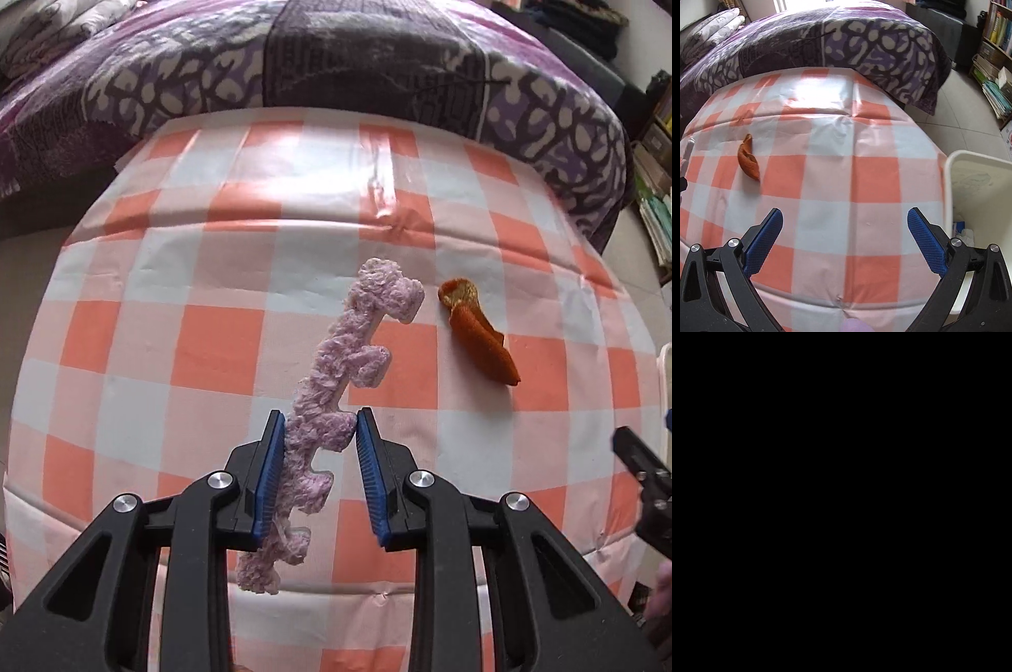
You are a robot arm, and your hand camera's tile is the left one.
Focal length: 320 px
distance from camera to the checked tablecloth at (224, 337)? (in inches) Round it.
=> 8 inches
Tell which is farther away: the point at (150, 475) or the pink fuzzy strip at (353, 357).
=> the point at (150, 475)
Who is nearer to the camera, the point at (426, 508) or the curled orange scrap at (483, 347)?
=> the point at (426, 508)
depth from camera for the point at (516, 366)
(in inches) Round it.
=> 8 inches
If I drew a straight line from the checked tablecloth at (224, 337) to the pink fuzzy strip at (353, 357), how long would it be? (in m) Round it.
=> 0.11 meters
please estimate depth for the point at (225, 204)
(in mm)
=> 220 millimeters
